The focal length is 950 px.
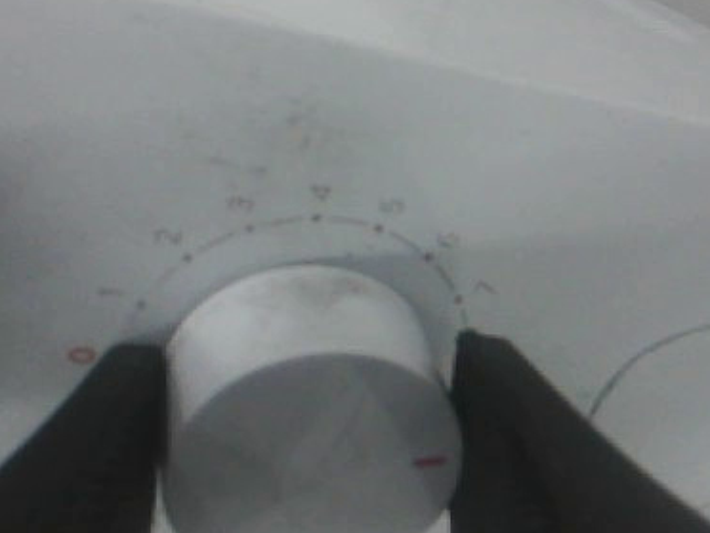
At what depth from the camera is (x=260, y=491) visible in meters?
0.112

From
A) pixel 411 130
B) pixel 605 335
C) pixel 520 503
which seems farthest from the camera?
pixel 605 335

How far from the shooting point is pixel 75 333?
11.8 centimetres

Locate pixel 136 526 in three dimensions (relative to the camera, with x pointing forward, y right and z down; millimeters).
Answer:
(105, -23, 28)

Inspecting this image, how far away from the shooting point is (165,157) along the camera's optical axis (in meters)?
0.109

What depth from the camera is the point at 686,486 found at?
0.155m

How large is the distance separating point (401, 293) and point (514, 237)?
0.053 feet

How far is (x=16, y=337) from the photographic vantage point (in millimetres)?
116

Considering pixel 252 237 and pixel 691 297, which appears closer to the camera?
pixel 252 237

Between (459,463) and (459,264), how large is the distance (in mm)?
25

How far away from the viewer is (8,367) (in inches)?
4.65

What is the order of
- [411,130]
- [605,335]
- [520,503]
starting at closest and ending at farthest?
[520,503] < [411,130] < [605,335]

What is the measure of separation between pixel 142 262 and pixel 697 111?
0.075 meters

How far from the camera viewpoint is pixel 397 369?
10.7 centimetres

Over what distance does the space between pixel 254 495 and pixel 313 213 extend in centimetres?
3.3

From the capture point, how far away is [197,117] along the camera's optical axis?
0.353 feet

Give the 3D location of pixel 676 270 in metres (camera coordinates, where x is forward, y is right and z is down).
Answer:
(0.134, 0.044, 0.000)

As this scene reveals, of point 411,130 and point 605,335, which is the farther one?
point 605,335

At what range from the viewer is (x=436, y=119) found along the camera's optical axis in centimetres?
11.5

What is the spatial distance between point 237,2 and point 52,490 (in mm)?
57

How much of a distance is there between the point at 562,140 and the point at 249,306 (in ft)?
0.145

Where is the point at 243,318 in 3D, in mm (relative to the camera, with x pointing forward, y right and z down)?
(111, -13, 6)
